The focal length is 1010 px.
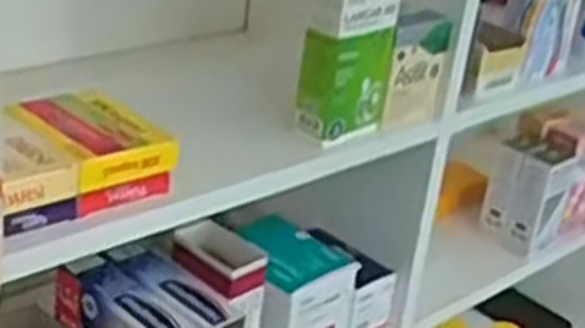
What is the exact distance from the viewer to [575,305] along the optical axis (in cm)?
136.4

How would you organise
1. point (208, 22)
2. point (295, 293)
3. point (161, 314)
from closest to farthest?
point (161, 314) < point (295, 293) < point (208, 22)

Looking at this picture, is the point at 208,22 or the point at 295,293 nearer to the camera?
the point at 295,293

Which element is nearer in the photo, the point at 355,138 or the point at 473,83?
the point at 355,138

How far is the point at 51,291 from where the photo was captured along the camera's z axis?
0.830 m

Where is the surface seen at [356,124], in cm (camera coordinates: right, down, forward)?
(5.0, -3.1, 79.2)

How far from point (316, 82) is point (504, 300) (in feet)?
2.495

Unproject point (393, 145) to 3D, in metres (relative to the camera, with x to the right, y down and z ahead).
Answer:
(0.085, -0.015, 0.843)

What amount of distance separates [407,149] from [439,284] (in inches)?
17.15

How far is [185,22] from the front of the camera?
952mm

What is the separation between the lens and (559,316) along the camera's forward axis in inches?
54.32

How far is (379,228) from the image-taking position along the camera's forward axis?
93.9 cm

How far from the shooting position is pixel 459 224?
1185 millimetres

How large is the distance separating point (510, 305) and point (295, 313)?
64.8 cm

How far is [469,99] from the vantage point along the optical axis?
911 mm

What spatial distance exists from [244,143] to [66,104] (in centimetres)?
33.3

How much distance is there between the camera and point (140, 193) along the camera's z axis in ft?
2.158

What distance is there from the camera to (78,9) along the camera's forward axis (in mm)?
883

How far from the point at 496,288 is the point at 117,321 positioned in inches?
22.97

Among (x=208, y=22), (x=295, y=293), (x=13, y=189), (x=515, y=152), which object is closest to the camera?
(x=13, y=189)

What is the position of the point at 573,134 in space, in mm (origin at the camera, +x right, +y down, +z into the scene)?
(307, -32, 1102)

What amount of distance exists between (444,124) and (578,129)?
332 millimetres
